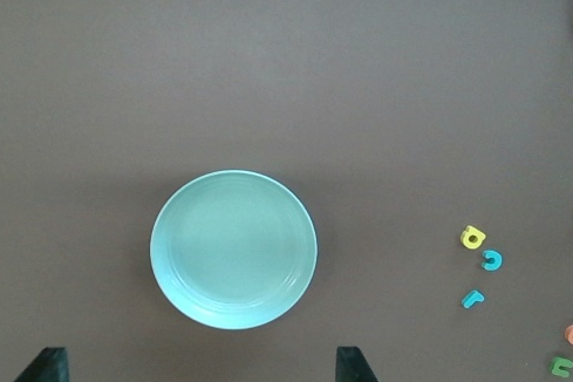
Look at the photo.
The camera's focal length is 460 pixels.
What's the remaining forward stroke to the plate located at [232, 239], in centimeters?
39.2

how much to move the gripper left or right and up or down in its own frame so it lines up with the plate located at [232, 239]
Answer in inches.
right 0.4, down 1.5

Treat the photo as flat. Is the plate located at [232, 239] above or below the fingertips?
above

